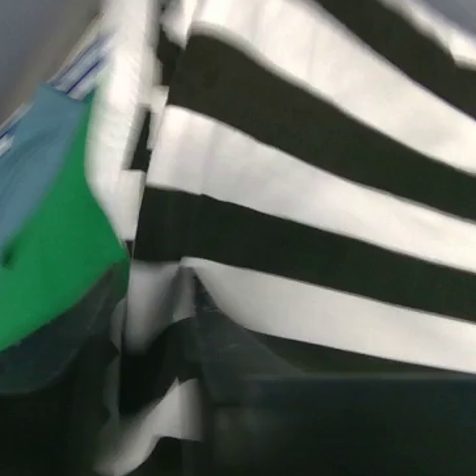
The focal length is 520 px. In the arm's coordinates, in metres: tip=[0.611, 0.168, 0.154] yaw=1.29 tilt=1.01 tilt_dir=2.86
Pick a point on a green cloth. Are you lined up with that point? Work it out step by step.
Green cloth: at (66, 244)
Where the gripper would land if it went straight down: (153, 276)
Error right in the picture ≈ -0.040 m
Error up in the picture ≈ 0.013 m
Picture right, in the arm's axes = (cos(yaw), sin(yaw)) = (cos(1.29), sin(1.29)) = (0.277, 0.961)
Picture up, in the arm's axes = (-sin(yaw), cos(yaw)) = (-0.961, 0.277)
Move = error right * picture right + error up * picture up = -0.040 * (0.277, 0.961) + 0.013 * (-0.961, 0.277) = (-0.024, -0.035) m
Target = tip + move = (0.611, 0.168) + (-0.024, -0.035) = (0.587, 0.133) m
Distance to move = sqrt((-0.024)^2 + (-0.035)^2) = 0.042 m
Lined up (within 0.02 m)? 0.042 >= 0.02, so no
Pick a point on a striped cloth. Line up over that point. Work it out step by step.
Striped cloth: at (357, 173)
Where the gripper would land if it went straight down: (153, 276)
Error right in the picture ≈ 0.076 m
Error up in the picture ≈ 0.041 m
Picture right, in the arm's axes = (cos(yaw), sin(yaw)) = (cos(1.29), sin(1.29)) = (0.277, 0.961)
Picture up, in the arm's axes = (-sin(yaw), cos(yaw)) = (-0.961, 0.277)
Move = error right * picture right + error up * picture up = 0.076 * (0.277, 0.961) + 0.041 * (-0.961, 0.277) = (-0.018, 0.084) m
Target = tip + move = (0.611, 0.168) + (-0.018, 0.084) = (0.593, 0.252) m
Distance to move = sqrt((-0.018)^2 + 0.084^2) = 0.086 m
Lined up before moving (within 0.02 m)? 0.086 >= 0.02, so no
